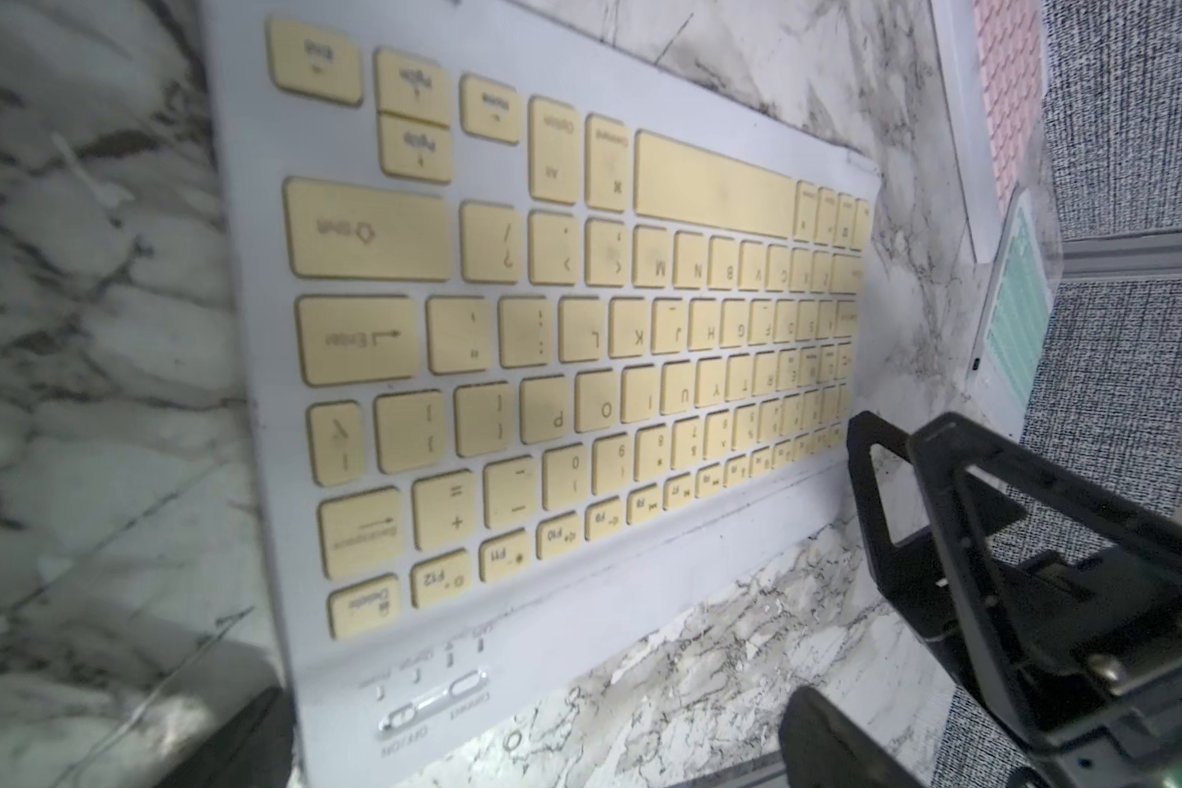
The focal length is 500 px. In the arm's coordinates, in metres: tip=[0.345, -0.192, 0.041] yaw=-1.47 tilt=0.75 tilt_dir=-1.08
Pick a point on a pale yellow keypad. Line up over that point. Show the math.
Pale yellow keypad: at (358, 521)
Spot straight below the gripper: (456, 645)
Error right in the image ≈ -0.021 m
Error up in the image ≈ 0.033 m
Image right, in the arm's axes = (cos(yaw), sin(yaw)) = (cos(-1.47), sin(-1.47)) = (0.101, -0.995)
Image up, in the arm's axes = (-sin(yaw), cos(yaw)) = (0.995, 0.101)
Move = error right * image right + error up * image up = -0.021 * (0.101, -0.995) + 0.033 * (0.995, 0.101) = (0.031, 0.024) m
New position = tip + move = (0.345, -0.192) + (0.031, 0.024) = (0.376, -0.168) m
Distance to move = sqrt(0.031^2 + 0.024^2) = 0.039 m
Lined up before moving (within 0.02 m)? 0.039 >= 0.02, so no
